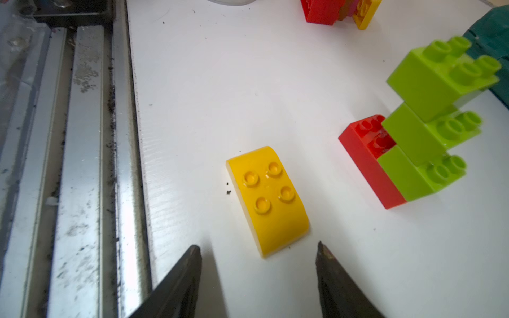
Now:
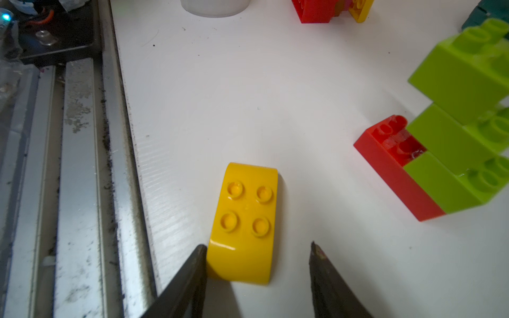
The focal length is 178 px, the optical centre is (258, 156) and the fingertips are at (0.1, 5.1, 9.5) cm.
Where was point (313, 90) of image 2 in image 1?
[309, 85]
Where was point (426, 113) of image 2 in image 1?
[398, 111]
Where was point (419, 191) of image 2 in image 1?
[387, 181]
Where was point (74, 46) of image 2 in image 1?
[86, 12]
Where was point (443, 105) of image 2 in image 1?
[411, 104]
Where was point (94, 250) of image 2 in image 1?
[94, 196]
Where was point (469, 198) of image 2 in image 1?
[425, 188]
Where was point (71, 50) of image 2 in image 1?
[83, 15]
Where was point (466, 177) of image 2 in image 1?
[424, 169]
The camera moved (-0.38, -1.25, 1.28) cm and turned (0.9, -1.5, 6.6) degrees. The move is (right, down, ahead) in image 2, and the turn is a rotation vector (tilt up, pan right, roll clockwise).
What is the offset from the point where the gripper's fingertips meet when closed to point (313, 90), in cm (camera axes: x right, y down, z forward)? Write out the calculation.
Match in image 1: (309, 85)
Lens distortion: small
Without the rotation = (309, 85) rotated by (-0.9, 1.5, -6.6) degrees = (305, 82)
Disparity in x = 305 - 313 = -8 px, too small to triangulate
Estimated depth ≈ 17.3 cm
Right of the camera ≈ 5.3 cm
Down from the camera ≈ -6.0 cm
From the fingertips = (right, down, depth) - fingertips = (5.3, -6.0, 17.3) - (0.1, 5.1, 9.5) = (5.2, -11.1, 7.8) cm
Would the fingertips close on that exact spot? no
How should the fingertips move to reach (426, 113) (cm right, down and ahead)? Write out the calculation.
Match in image 1: (398, 111)
Lens distortion: small
Without the rotation = (398, 111) rotated by (-0.9, 1.5, -6.6) degrees = (399, 97)
Disparity in x = 399 - 426 = -27 px
Pixels from centre = 399 - 258 = 141 px
Depth = (focal length × move right - pixels from centre × move ahead) / disparity = (178 × (-0.38) - 141 × 1.28) / (-27) = (-67.64 - 180.48) / (-27) = -248.12 / (-27) = 9.2 cm
Right of the camera = (x - centre x) × depth / focal length = (426 - 258) × 9.2 / 178 = 8.7 cm
Down from the camera = (y - centre y) × depth / focal length = (113 - 156) × 9.2 / 178 = -2.2 cm
From the fingertips = (right, down, depth) - fingertips = (8.7, -2.2, 9.2) - (0.1, 5.1, 9.5) = (8.6, -7.3, -0.3) cm
Would the fingertips close on that exact spot? no
